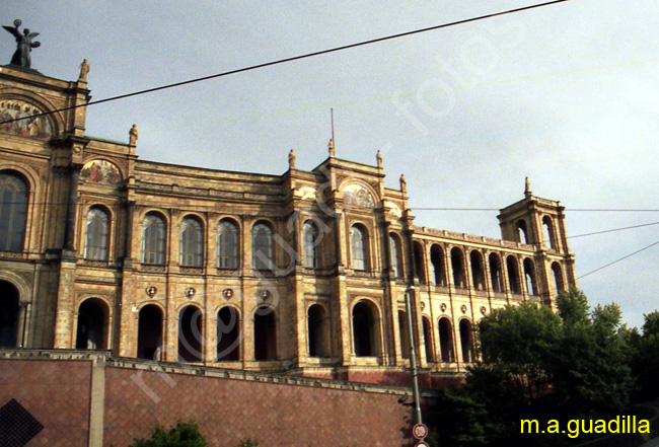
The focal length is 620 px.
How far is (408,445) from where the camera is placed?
1275 inches

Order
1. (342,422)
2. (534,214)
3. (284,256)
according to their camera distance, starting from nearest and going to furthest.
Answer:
(342,422) < (284,256) < (534,214)

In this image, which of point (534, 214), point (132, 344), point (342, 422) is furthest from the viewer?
point (534, 214)

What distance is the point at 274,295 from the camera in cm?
4222

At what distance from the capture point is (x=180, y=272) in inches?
1575

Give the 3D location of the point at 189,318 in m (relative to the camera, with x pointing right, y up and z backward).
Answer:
(-9.13, -6.20, -40.25)

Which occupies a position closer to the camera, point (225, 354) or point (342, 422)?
point (342, 422)

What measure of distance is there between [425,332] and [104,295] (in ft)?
93.7

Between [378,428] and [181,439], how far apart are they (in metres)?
11.8

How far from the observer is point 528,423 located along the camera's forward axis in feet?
112

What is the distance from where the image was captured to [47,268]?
34.2 m

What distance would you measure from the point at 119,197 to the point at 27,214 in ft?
18.7

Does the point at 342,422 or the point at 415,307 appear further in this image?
the point at 415,307

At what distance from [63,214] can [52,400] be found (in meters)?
14.7

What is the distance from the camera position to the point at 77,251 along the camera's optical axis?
37.0 m

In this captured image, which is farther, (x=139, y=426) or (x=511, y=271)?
(x=511, y=271)

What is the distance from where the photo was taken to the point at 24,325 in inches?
1300

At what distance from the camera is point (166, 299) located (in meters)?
38.9

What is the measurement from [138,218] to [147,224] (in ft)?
3.02

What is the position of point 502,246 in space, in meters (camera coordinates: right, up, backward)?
(17.50, -2.36, -62.66)

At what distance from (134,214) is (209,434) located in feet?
57.9

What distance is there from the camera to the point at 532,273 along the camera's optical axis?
65.3 meters

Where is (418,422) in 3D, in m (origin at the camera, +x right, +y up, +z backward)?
(3.03, -6.79, -21.14)
